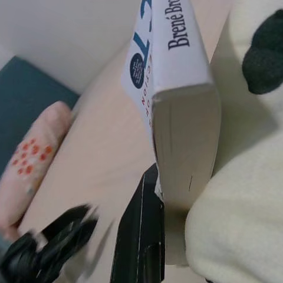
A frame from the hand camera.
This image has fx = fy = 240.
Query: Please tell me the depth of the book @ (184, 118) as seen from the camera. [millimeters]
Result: 54
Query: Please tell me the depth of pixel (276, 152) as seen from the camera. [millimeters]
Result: 58
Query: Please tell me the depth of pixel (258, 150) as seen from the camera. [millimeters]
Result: 61
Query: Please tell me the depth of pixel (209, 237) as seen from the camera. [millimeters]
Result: 63
